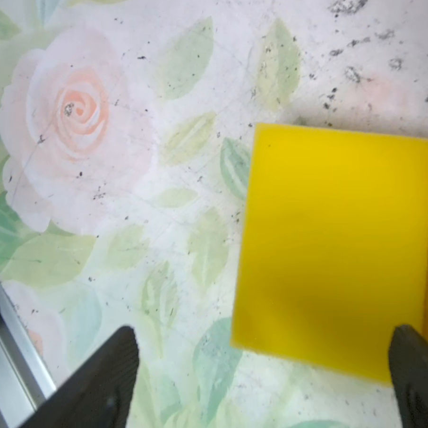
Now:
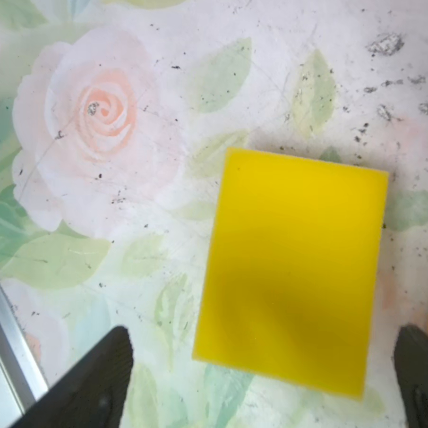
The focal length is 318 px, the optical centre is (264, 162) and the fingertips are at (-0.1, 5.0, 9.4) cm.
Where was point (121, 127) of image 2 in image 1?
[95, 124]
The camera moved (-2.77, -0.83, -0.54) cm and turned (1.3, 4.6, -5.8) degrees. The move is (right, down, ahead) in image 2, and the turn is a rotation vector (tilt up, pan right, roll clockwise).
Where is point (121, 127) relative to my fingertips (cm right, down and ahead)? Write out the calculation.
Match in image 1: (95, 124)
Lens distortion: small
Without the rotation = (95, 124) rotated by (-1.3, -4.6, 5.8) degrees = (66, 111)
Parallax in x = 66 - 121 = -55 px
Pixels from centre = 66 - 264 = -198 px
Depth = (focal length × move right - pixels from centre × move ahead) / parallax = (318 × (-2.77) - (-198) × (-0.54)) / (-55) = (-880.86 - 106.92) / (-55) = -987.78 / (-55) = 18.0 cm
Right of the camera ≈ -8.1 cm
Down from the camera ≈ -1.8 cm
From the fingertips = (right, down, depth) - fingertips = (-8.1, -1.8, 18.0) - (-0.1, 5.0, 9.4) = (-8.0, -6.8, 8.6) cm
Between the fingers? no
